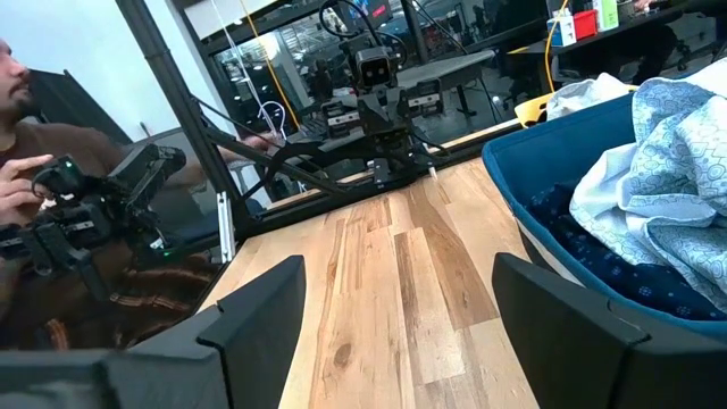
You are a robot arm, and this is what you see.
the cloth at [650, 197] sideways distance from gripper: 16.0 centimetres to the right
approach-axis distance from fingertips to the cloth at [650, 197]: 11.7 centimetres
